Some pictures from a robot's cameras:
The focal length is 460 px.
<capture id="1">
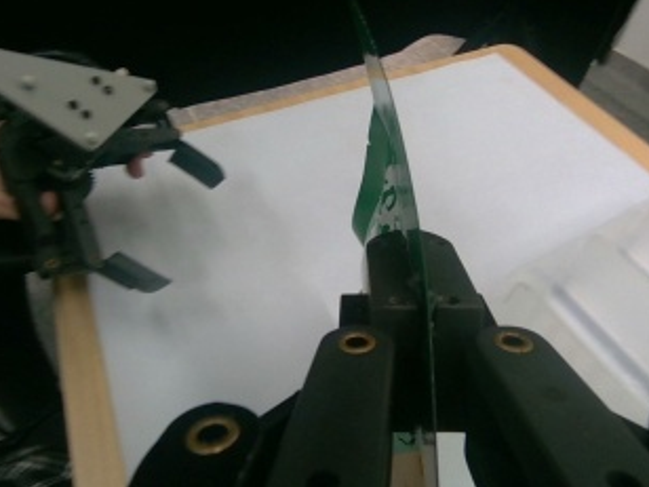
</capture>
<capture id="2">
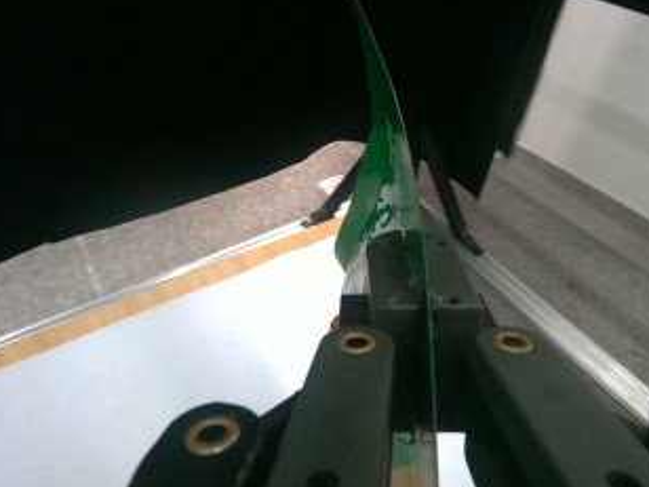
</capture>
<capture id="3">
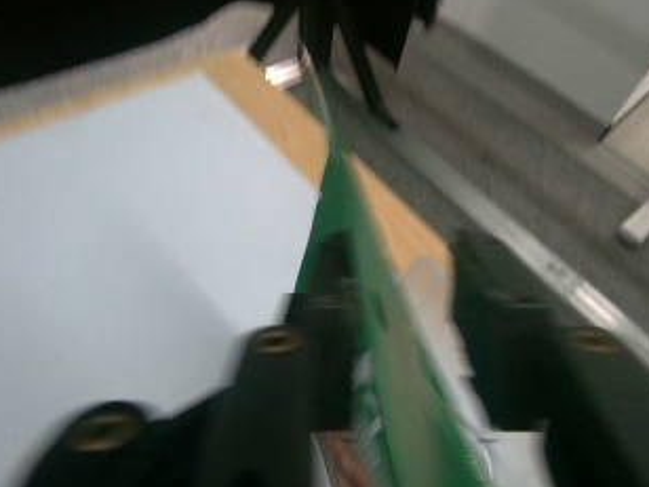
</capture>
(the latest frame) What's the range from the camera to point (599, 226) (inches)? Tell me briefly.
I'd say 48.6 inches.
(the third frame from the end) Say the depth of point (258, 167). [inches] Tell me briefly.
Close to 17.4 inches.
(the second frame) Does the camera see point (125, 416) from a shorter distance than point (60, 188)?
yep
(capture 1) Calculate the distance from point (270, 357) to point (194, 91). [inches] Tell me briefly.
Roughly 44.4 inches.
